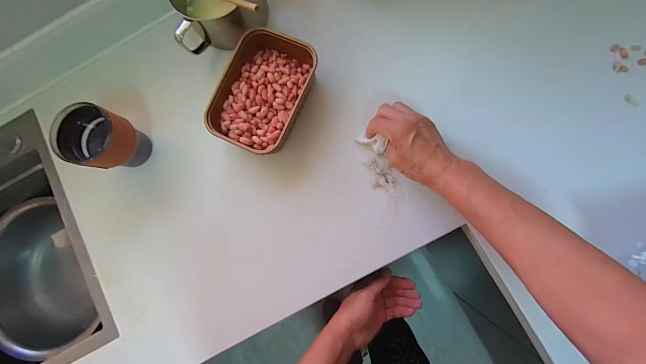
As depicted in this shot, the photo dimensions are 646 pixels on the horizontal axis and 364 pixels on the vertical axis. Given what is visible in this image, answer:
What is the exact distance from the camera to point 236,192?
488mm

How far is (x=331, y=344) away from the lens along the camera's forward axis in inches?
16.00

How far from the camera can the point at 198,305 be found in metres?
0.469

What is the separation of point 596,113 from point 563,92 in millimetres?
55

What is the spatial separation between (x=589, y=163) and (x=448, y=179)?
263mm

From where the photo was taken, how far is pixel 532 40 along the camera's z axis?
17.91 inches

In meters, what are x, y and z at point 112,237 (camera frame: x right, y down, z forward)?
(-0.361, 0.096, 0.491)

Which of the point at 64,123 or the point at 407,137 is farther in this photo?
the point at 64,123

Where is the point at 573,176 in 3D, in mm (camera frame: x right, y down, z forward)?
(376, -9, 429)

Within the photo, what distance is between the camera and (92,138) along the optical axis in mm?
440

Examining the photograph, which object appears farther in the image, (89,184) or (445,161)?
(89,184)

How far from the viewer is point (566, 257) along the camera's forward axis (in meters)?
0.252

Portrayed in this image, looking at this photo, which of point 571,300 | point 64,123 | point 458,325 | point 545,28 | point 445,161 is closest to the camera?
point 571,300

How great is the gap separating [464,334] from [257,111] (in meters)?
1.347

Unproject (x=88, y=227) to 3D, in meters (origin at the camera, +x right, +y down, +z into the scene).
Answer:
(-0.402, 0.078, 0.490)

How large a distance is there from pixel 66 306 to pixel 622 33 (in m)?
1.248

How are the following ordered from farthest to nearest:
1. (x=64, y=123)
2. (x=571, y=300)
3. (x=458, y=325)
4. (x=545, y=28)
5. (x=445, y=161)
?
(x=458, y=325) > (x=545, y=28) > (x=64, y=123) > (x=445, y=161) > (x=571, y=300)

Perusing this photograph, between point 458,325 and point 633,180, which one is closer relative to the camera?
point 633,180

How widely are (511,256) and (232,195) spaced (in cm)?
40.3

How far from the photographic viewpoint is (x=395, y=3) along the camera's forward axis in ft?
1.651

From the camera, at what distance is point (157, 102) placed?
0.503 m

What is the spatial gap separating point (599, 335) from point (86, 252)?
68.0 cm

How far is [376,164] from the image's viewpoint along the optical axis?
45.1 cm
